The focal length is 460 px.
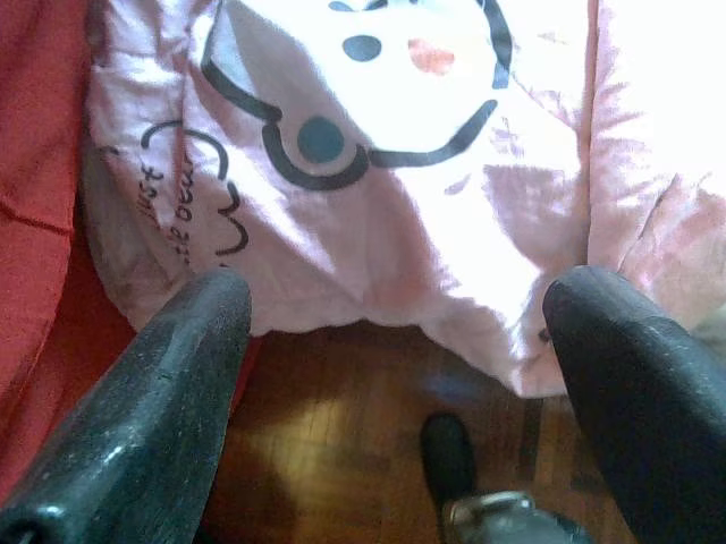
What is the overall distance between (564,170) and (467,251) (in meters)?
0.069

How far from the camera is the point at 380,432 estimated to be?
26.36 inches

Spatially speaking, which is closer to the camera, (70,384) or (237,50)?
(237,50)

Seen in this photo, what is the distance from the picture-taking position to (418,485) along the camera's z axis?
655 mm

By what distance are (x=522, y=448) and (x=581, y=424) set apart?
0.634 m

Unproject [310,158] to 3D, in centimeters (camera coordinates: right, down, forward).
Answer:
(-3.1, -6.6, 26.6)

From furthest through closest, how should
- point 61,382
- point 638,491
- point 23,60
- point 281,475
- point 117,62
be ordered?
1. point 281,475
2. point 61,382
3. point 117,62
4. point 23,60
5. point 638,491

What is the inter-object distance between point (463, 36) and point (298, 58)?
9.6cm

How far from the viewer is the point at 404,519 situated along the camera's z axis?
64.7 centimetres

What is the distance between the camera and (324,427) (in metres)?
0.675

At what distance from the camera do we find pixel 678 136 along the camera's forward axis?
0.225 m

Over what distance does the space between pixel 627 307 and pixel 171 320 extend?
7.7cm

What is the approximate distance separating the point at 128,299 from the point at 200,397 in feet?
1.199

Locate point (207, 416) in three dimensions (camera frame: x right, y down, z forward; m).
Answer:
(-0.025, 0.023, 0.074)

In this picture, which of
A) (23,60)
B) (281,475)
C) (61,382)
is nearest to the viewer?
(23,60)

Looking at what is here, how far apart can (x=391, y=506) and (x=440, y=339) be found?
0.447m

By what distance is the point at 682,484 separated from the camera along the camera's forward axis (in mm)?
62

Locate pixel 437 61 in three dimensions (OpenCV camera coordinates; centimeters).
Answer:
(4.1, -12.0, 26.0)

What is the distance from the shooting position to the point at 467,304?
10.45 inches

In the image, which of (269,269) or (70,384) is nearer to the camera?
(269,269)

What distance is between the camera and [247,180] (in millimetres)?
278

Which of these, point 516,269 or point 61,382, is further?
point 61,382

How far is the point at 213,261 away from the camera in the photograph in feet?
1.042
